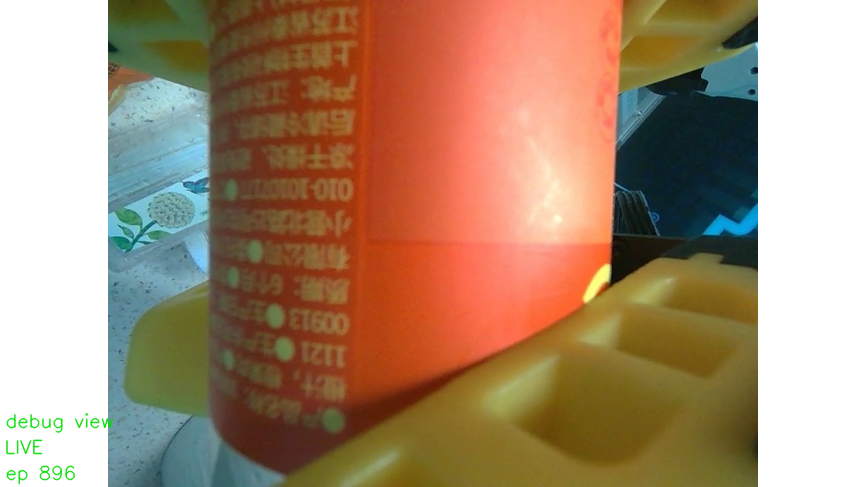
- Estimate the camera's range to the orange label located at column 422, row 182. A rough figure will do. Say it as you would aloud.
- four centimetres
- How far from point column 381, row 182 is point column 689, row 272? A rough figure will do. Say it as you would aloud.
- four centimetres
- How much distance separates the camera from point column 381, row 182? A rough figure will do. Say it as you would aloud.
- four centimetres
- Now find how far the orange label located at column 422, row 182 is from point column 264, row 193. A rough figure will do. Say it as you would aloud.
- two centimetres
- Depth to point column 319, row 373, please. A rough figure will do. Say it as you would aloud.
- four centimetres
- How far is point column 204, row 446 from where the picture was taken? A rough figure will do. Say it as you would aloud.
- thirty-eight centimetres
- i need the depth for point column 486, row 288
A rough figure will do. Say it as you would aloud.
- four centimetres
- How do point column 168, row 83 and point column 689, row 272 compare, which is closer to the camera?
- point column 689, row 272
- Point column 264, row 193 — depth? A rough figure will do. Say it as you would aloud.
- five centimetres
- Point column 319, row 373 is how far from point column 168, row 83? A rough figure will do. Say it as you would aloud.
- twenty-six centimetres
